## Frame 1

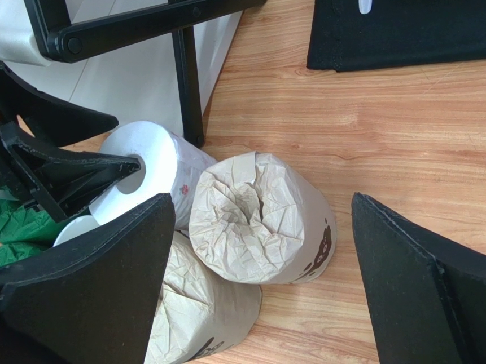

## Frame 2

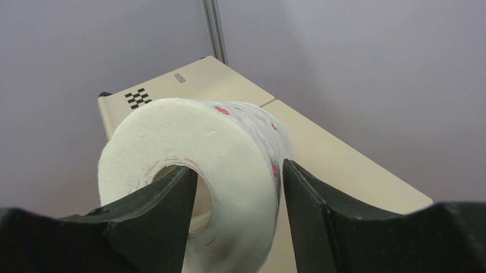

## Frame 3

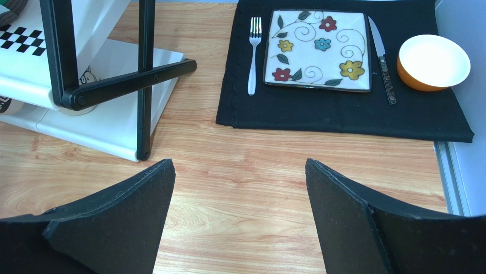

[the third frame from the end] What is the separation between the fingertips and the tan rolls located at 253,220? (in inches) 5.4 in
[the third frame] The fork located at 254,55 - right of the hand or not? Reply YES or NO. YES
